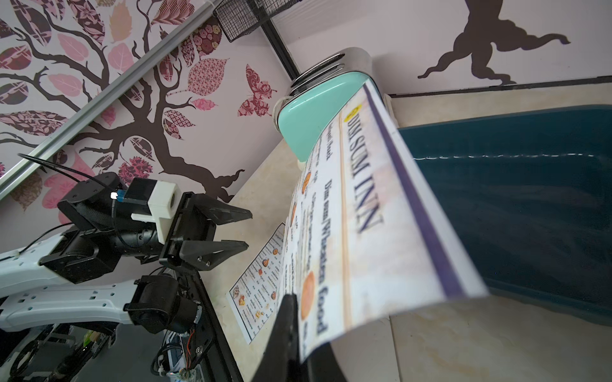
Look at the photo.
Compute the depth of pixel (98,366) in camera coordinates. Give it in centimetres. No need to be exact.
61
What's the camera depth reading for pixel (111,167) in centimetres? No need to be exact.
62
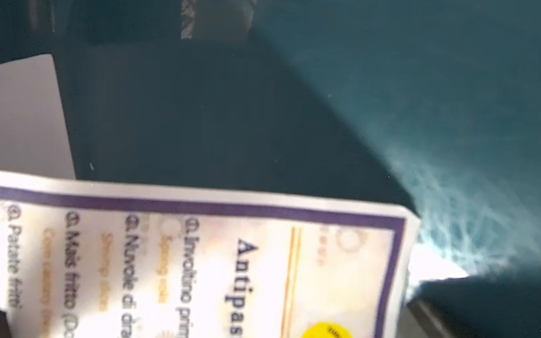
Compute the depth of pixel (447,258) in camera coordinates. Give it in centimetres. No need to be exact.
10
What's the camera depth reading for pixel (296,15) in centimetres? No need to be exact.
10
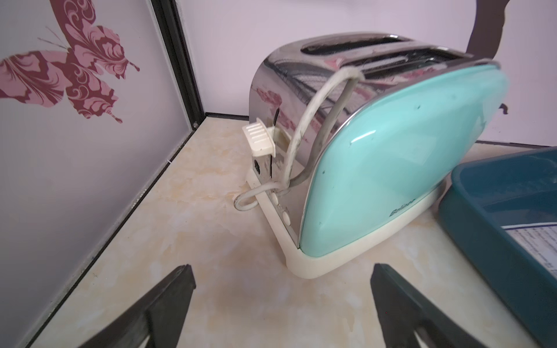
Compute the depth of pixel (209,50) in camera coordinates. Give it in centimetres. No need to be exact.
42
What's the camera depth reading for pixel (429,178) in centimetres? No need to be exact.
21
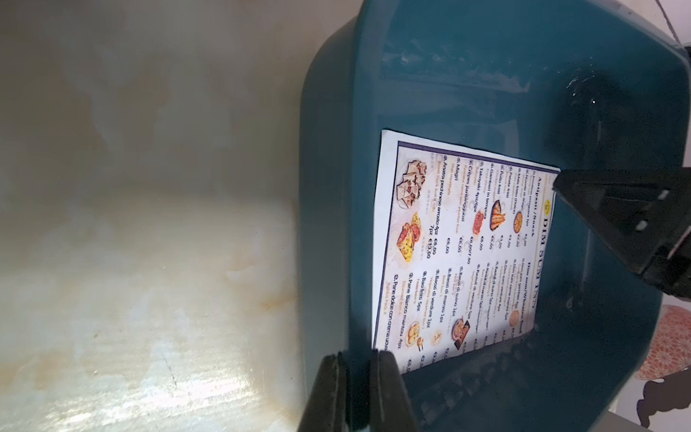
Compute the depth of pixel (590,280) in camera coordinates. Give it in centimetres. No need to be exact.
30
What's the camera depth reading for pixel (600,410) in centimetres? No need to be exact.
22
